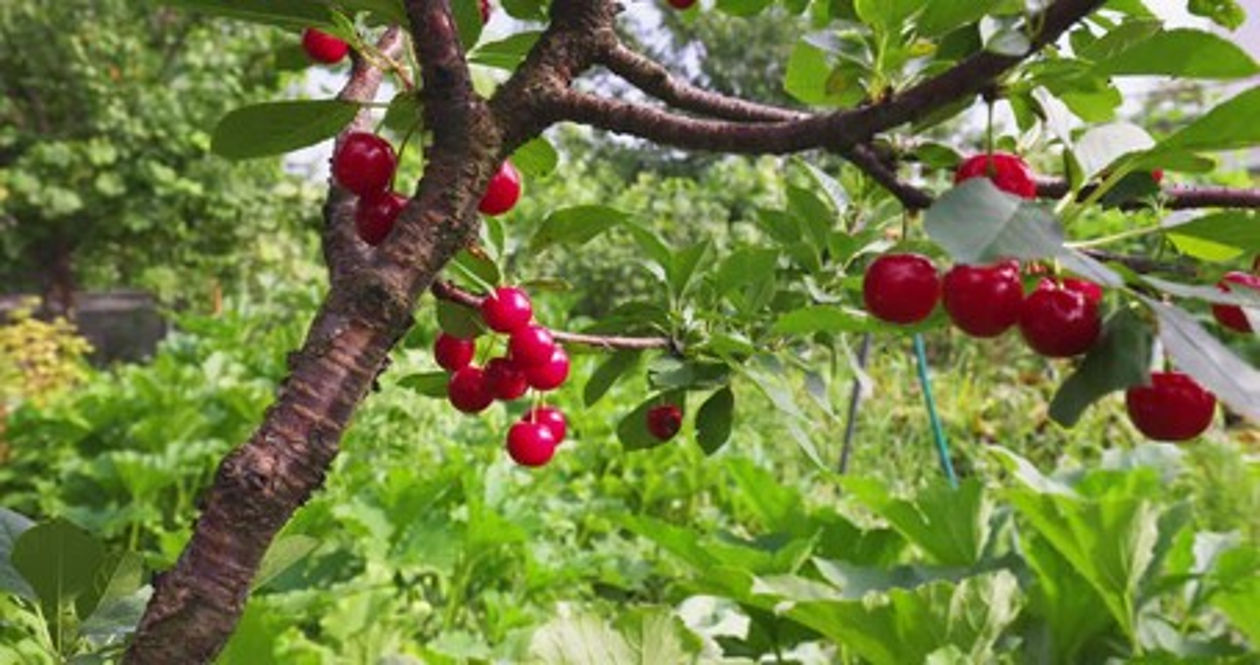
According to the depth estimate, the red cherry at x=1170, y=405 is 48.6 cm from the camera.
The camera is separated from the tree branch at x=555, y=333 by 64.3 cm.
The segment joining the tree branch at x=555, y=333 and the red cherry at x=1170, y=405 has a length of 22.9 cm.
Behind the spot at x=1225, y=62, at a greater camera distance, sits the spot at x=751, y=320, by 18.9 cm.
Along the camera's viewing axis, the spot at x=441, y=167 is 51.2 cm out.
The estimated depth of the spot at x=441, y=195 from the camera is 50.9 cm.
